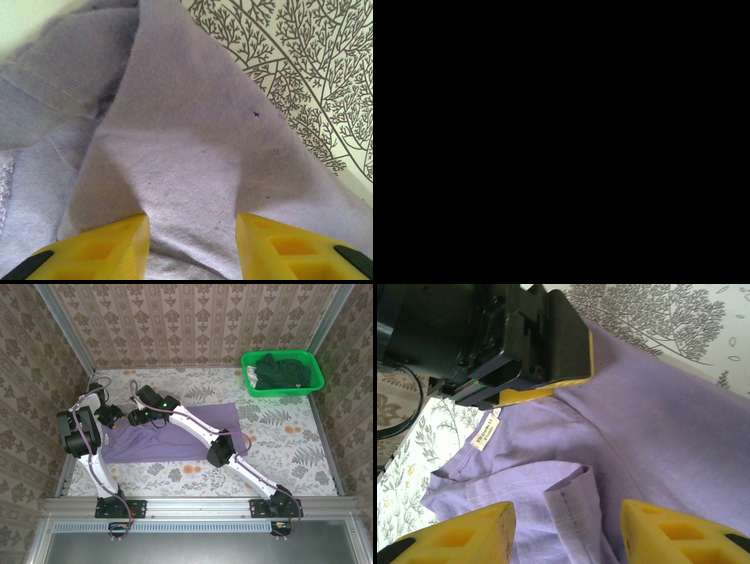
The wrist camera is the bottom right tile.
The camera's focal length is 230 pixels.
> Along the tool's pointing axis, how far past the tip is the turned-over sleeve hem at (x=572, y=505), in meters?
0.031 meters in the pointing direction.
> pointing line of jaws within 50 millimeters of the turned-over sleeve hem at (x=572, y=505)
yes
